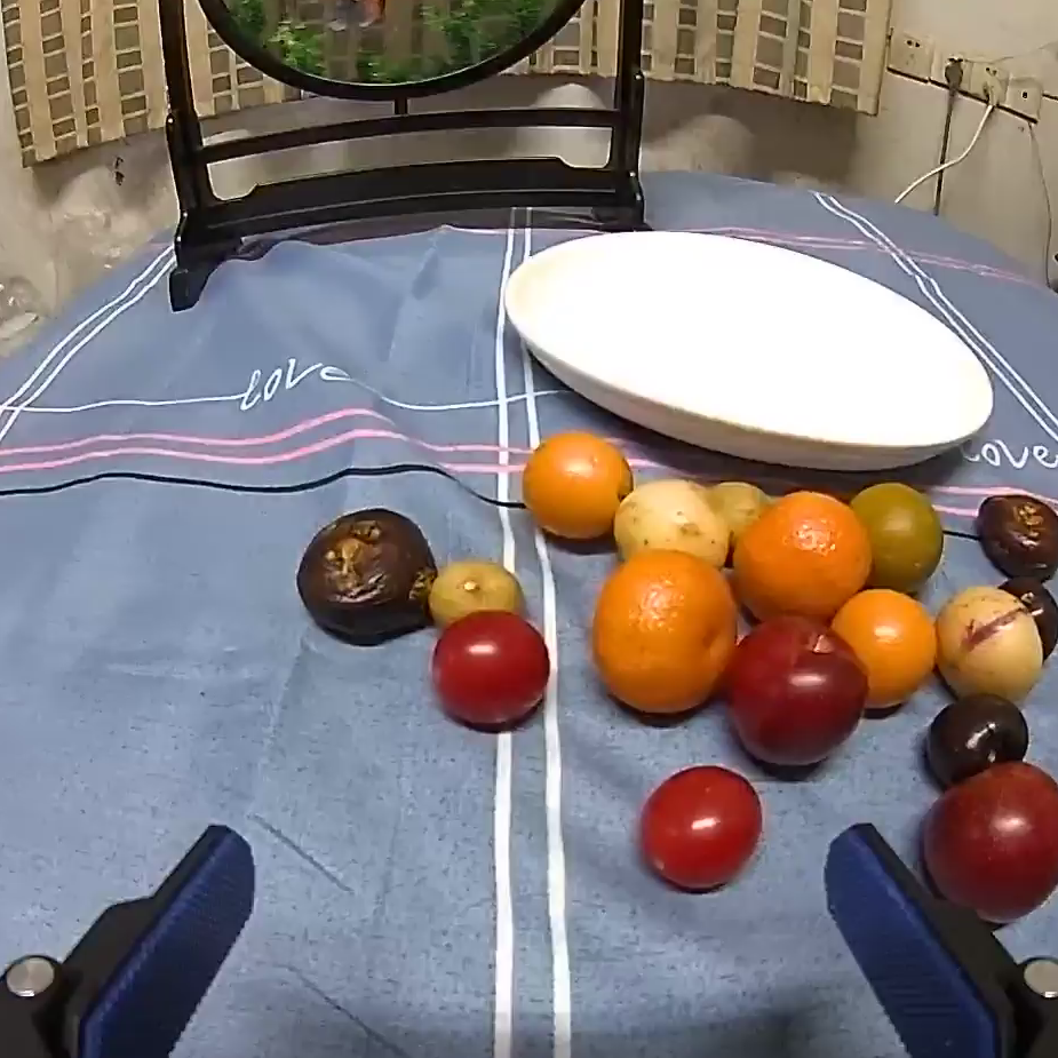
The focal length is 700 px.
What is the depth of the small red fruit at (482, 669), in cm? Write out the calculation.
True span ≈ 3.1 cm
Edge pixels: (431, 669), (549, 669)
Span in pixels = 549 − 431 = 118 px
Distance from the camera = focal length × true span / span in pixels = 700 × 3.1 / 118 = 18.4 cm
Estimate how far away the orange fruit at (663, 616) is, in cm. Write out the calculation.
True span ≈ 4.4 cm
Edge pixels: (663, 550), (663, 713)
Span in pixels = 713 − 550 = 163 px
Distance from the camera = focal length × true span / span in pixels = 700 × 4.4 / 163 = 18.9 cm
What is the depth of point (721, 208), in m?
0.518
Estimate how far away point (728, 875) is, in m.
0.154
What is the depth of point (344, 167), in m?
0.960
